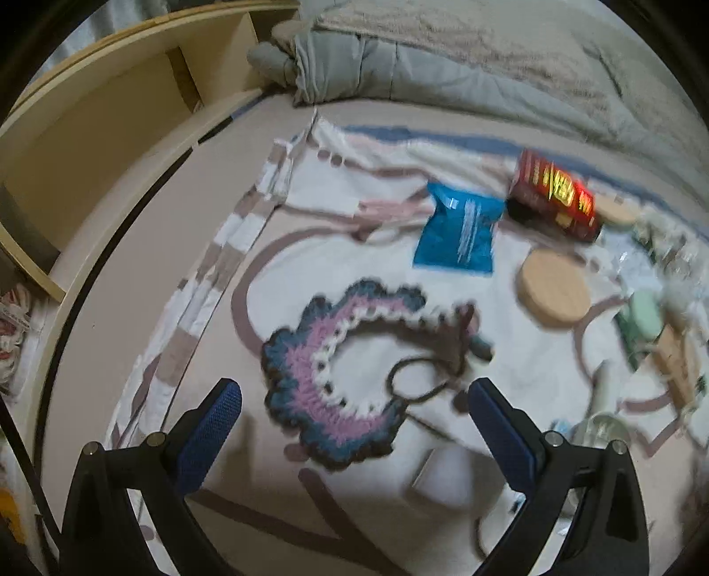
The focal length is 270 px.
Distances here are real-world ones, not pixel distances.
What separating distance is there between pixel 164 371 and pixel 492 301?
0.228 meters

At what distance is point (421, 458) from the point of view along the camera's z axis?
0.424ft

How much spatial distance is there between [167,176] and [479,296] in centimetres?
48.8

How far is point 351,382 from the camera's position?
0.151 m

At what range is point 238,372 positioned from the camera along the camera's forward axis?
0.498 feet

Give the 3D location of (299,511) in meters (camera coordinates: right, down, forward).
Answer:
(-0.028, 0.111, 0.112)

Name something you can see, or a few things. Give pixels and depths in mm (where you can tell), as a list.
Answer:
- blanket [309,208]: 228 mm
- crocheted scrunchie [330,377]: 131 mm
- thin black hair tie [416,377]

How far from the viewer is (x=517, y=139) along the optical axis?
0.324m

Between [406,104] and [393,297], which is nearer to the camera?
[393,297]

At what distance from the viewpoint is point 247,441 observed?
13.2cm

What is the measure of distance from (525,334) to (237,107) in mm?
676

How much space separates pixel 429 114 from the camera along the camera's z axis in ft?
1.251

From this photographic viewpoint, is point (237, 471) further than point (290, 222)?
No

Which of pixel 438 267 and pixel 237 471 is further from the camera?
pixel 438 267

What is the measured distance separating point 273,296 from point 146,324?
0.133 metres

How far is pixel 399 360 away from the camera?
157 mm

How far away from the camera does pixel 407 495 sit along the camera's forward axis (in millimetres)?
117

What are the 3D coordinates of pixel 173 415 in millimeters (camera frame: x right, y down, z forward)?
(-111, 70, 133)
